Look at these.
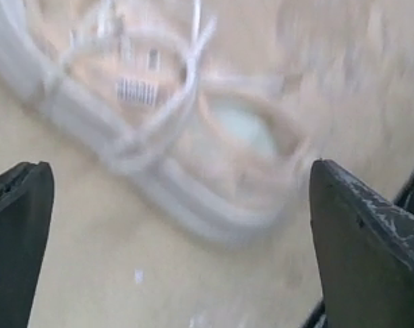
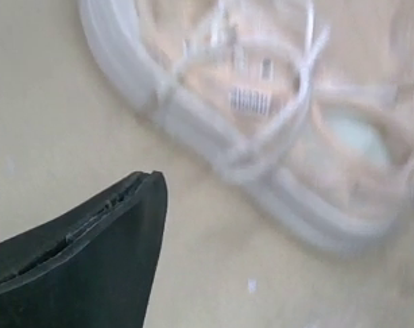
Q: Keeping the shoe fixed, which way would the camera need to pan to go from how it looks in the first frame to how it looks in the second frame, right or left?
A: left
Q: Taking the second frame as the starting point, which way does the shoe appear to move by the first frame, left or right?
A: left
